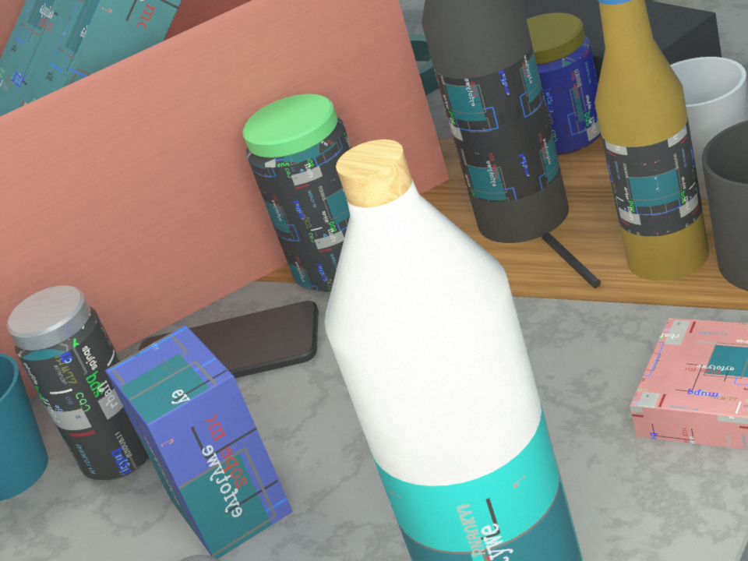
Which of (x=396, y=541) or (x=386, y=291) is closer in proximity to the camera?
(x=386, y=291)

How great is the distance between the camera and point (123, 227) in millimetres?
1027

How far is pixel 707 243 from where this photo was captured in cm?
95.4

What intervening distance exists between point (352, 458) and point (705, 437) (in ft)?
0.773

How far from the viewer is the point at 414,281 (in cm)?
56.9

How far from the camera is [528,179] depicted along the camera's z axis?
1008 mm

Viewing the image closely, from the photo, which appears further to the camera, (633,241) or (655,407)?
(633,241)

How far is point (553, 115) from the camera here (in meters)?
1.101

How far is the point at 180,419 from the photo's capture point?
787mm

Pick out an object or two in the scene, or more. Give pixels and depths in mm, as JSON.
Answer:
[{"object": "bottle", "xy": [441, 376], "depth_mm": 579}, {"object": "box", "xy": [200, 440], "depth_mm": 801}]

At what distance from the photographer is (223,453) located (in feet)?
2.667

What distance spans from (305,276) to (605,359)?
10.57 inches

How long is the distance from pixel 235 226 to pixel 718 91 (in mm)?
400

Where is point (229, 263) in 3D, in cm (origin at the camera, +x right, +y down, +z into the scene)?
(-12.0, -1.4, 108.3)

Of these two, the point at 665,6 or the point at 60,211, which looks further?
the point at 665,6

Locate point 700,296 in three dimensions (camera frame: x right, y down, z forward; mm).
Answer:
(231, 11, 923)

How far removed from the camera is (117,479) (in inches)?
36.95

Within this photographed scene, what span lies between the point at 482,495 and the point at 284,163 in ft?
1.400
